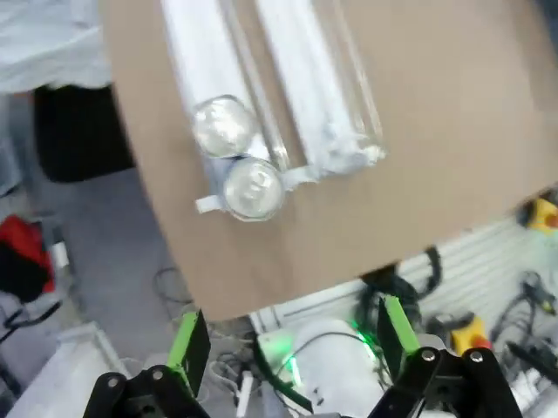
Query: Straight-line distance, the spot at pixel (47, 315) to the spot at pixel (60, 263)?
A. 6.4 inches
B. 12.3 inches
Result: B.
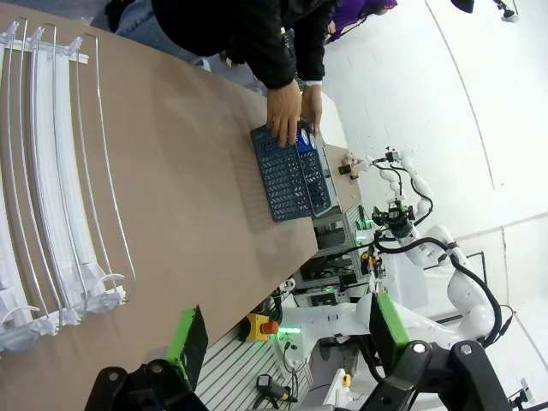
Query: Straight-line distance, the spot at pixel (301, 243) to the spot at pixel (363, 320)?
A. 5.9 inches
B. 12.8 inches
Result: B.
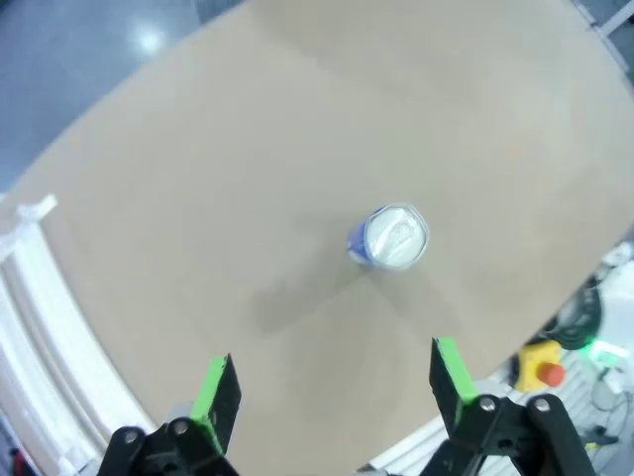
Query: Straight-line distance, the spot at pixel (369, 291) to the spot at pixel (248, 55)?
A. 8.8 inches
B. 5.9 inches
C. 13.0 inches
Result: C.
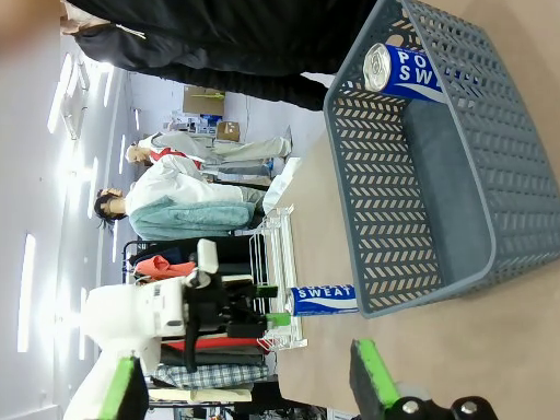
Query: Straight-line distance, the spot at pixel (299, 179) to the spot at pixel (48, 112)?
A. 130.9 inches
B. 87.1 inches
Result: A.
